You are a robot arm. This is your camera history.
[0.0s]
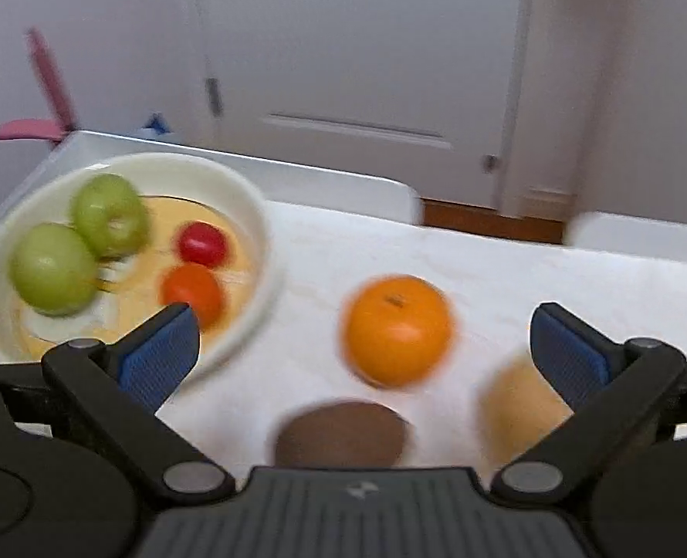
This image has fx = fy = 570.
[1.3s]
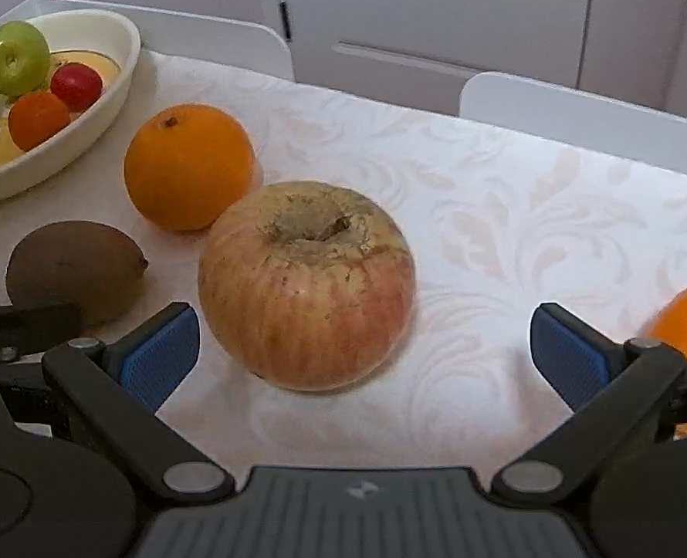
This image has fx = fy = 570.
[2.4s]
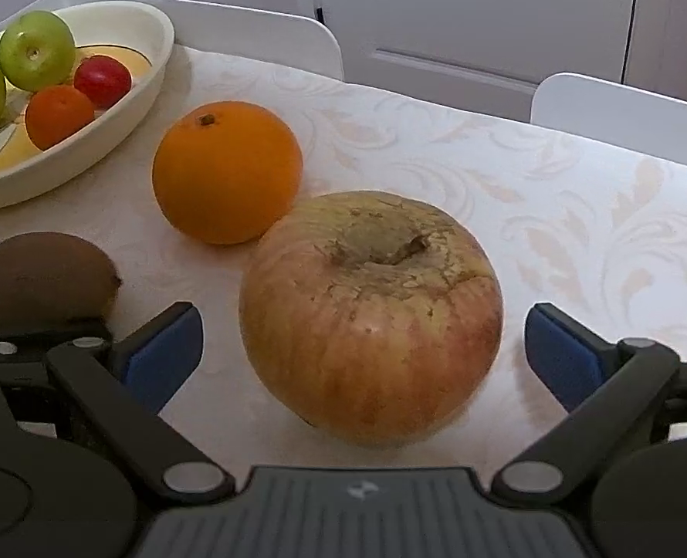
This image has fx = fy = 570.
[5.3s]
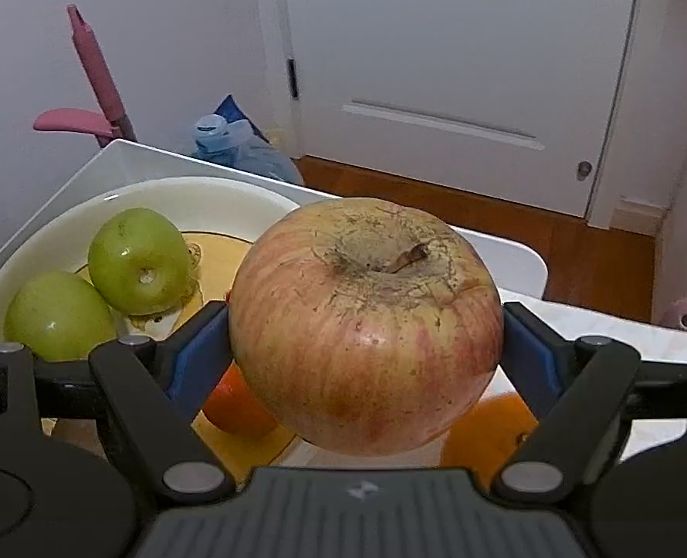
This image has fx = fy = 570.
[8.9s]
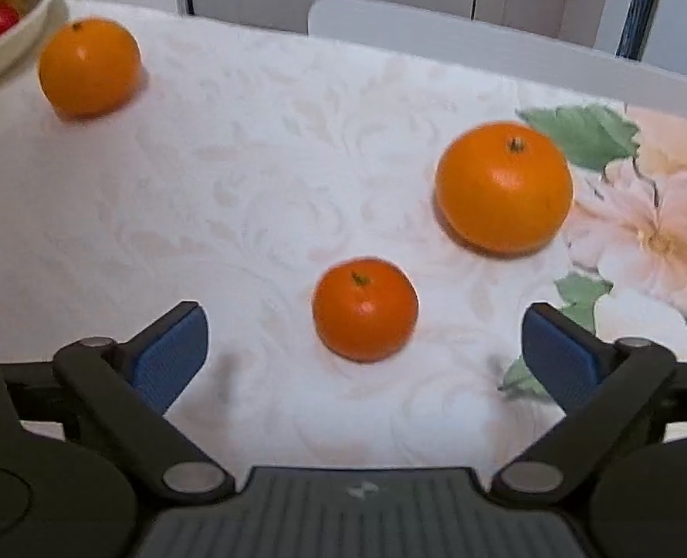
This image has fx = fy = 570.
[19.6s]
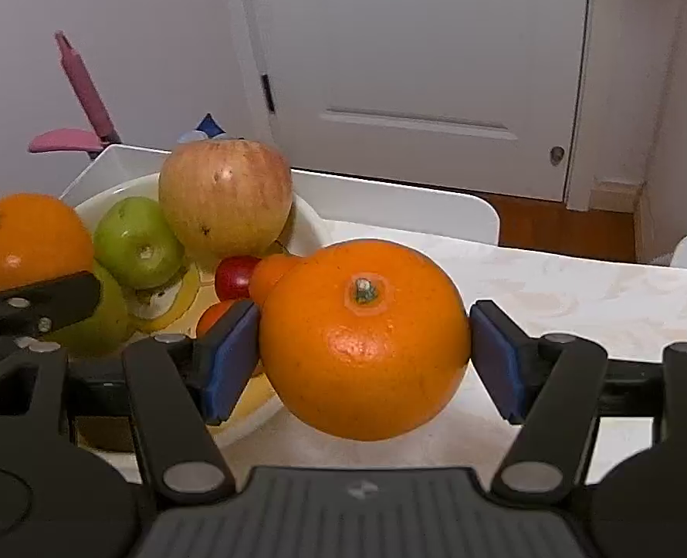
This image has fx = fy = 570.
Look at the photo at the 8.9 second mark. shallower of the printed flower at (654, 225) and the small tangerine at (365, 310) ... the small tangerine
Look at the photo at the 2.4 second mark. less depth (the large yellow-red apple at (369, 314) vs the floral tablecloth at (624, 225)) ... the large yellow-red apple
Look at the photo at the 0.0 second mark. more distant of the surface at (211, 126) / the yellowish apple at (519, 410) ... the surface at (211, 126)
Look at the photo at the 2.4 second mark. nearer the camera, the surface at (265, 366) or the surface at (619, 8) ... the surface at (265, 366)
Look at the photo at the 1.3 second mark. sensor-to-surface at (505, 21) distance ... 110.9 cm
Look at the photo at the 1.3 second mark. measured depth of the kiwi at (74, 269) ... 21.2 cm
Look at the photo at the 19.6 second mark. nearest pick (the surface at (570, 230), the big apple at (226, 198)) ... the big apple at (226, 198)
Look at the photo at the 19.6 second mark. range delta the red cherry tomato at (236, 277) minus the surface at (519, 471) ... 23.9 cm
